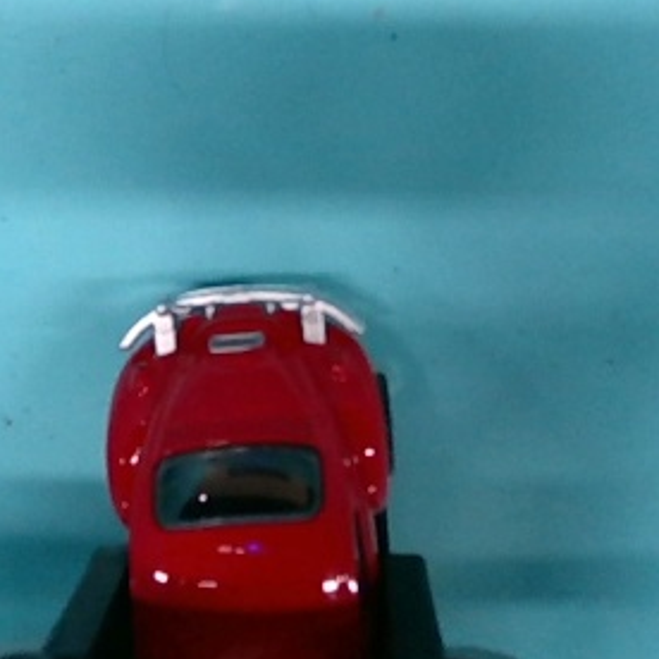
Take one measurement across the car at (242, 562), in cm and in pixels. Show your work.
Real size ≈ 3.6 cm
Edges: (130, 562), (380, 562)
Size in the image = 380 - 130 = 250 px
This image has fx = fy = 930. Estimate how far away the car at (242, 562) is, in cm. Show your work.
Distance = focal length × real size / size in the image = 930 × 3.6 / 250 = 13.4 cm
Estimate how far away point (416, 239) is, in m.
0.160
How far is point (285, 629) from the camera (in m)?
0.123
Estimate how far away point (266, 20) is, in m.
0.147
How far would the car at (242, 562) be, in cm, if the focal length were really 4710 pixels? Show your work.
Distance = focal length × real size / size in the image = 4710 × 3.6 / 250 = 67.8 cm
